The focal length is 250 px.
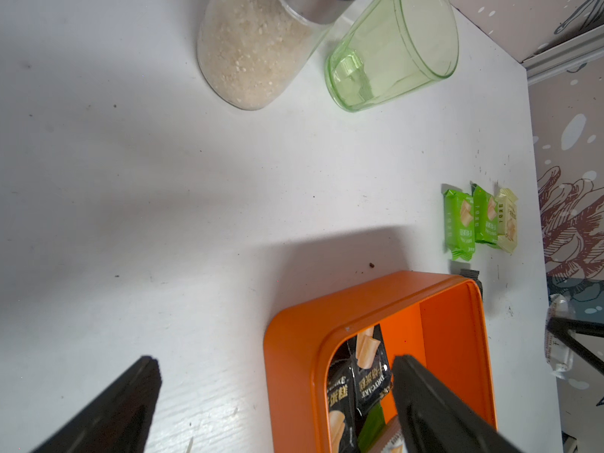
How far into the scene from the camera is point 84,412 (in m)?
0.063

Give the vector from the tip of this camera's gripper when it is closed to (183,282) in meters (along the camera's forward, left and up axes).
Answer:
(0.050, 0.061, 0.017)

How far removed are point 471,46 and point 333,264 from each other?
42.4 centimetres

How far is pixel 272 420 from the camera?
6.75 inches

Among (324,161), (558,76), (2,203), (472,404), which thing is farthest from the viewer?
(558,76)

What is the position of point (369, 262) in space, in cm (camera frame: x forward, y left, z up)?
(24.4, -6.1, -3.1)

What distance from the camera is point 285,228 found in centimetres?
19.1

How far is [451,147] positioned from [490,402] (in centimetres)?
26.9

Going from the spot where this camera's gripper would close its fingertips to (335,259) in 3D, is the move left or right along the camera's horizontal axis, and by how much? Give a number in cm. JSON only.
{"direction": "right", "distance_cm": 3.6}

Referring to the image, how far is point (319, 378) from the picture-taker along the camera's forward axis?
0.132 m

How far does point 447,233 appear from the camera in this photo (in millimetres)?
326

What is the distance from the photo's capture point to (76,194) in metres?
0.117

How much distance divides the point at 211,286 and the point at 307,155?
0.394 feet

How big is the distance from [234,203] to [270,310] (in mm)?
75

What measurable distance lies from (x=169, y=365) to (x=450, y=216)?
0.325 meters

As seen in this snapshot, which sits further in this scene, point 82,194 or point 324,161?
point 324,161

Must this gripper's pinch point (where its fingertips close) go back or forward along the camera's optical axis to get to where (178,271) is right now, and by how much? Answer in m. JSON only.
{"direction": "forward", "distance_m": 0.049}

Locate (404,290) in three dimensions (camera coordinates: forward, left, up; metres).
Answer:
(0.200, -0.076, -0.045)

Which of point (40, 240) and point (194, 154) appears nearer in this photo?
point (40, 240)

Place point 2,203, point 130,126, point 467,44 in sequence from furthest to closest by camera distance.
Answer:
point 467,44
point 130,126
point 2,203

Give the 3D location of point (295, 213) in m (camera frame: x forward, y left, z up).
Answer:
(0.197, 0.006, 0.010)

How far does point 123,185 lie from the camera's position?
0.130 meters

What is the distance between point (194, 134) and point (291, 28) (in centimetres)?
7.9

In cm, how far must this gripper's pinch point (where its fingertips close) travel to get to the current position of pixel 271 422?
10.9

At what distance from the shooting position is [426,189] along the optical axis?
0.311m

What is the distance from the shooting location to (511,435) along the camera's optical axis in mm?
401

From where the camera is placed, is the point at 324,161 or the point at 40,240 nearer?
the point at 40,240
